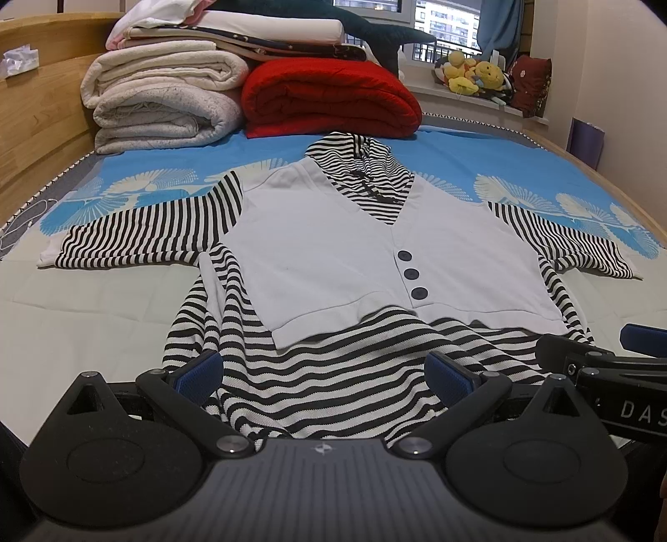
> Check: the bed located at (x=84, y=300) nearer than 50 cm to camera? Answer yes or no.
yes
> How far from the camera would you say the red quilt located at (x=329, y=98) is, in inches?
31.9 in
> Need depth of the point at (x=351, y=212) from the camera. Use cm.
48.9 cm
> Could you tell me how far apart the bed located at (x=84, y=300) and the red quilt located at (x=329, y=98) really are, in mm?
819 mm
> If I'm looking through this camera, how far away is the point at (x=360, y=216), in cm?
48.0 cm
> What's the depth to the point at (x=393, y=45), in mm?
867 mm
